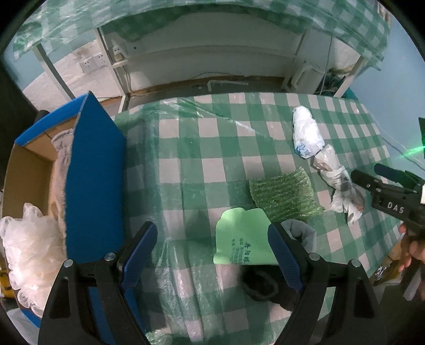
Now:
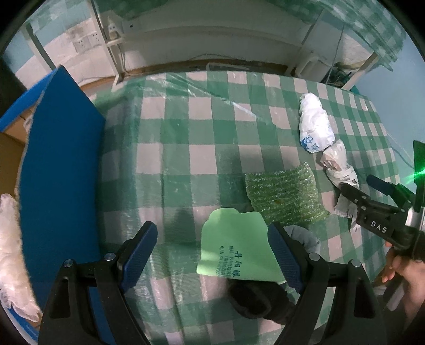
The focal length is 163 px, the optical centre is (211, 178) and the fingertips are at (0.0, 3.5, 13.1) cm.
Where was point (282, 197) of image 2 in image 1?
[281, 197]
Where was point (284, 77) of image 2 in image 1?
[278, 94]
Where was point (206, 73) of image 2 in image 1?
[211, 97]
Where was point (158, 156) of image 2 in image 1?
[177, 169]
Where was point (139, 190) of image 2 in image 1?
[163, 196]
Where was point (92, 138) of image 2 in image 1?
[117, 155]
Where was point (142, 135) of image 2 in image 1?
[162, 152]
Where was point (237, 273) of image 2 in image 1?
[247, 259]
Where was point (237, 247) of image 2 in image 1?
[245, 239]
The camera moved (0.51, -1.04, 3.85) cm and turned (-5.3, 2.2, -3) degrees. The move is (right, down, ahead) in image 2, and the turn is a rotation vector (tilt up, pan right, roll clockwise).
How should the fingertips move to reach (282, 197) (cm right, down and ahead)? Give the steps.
In image 1: (281, 197)
Lens distortion: small
With the camera's turn undone = (281, 197) rotated by (5.3, -2.2, 3) degrees = (273, 185)
Disparity in y = 185 - 197 = -12 px
Pixels from centre = 185 - 178 = 7 px
Depth = (focal length · move down - pixels from centre · move ahead) / disparity = (163 · (-1.04) - 7 · 3.85) / (-12) = (-169.52 - 26.95) / (-12) = -196.47 / (-12) = 16.4 cm
Right of the camera ≈ 7.6 cm
Down from the camera ≈ 2.1 cm
From the fingertips = (right, down, depth) - fingertips = (7.6, 2.1, 16.4) - (0.0, 3.5, 13.1) = (7.6, -1.4, 3.3) cm
Between the fingers? no
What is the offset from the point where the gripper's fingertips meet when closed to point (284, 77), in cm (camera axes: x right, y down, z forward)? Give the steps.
In image 1: (278, 94)
Lens distortion: too large to triangulate
Estimated depth ≈ 21.1 cm
Right of the camera ≈ 11.9 cm
Down from the camera ≈ -16.6 cm
From the fingertips = (right, down, depth) - fingertips = (11.9, -16.6, 21.1) - (0.0, 3.5, 13.1) = (11.9, -20.1, 8.0) cm
Between the fingers? no
